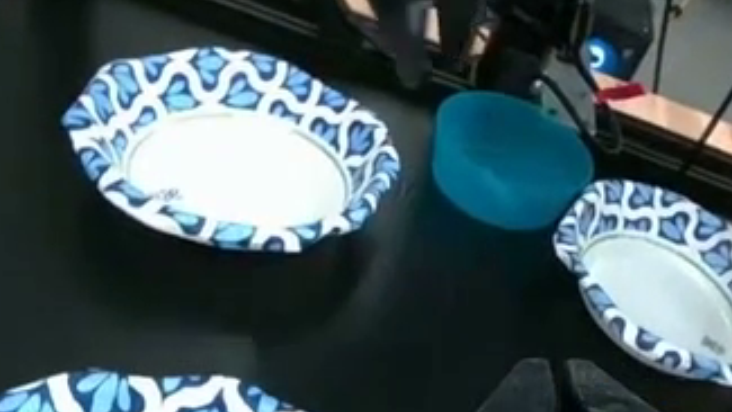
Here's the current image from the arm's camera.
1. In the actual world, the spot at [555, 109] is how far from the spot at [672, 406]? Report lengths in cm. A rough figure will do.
28 centimetres
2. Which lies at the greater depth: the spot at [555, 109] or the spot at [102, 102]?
The spot at [555, 109]
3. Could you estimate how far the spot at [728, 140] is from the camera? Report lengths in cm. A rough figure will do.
69 centimetres
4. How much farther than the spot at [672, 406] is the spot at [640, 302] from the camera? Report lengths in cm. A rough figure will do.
7 centimetres
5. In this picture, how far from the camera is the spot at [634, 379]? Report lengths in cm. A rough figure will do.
41 centimetres
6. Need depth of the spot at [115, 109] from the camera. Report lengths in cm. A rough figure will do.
45 centimetres
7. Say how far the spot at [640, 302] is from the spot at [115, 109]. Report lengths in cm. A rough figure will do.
34 centimetres
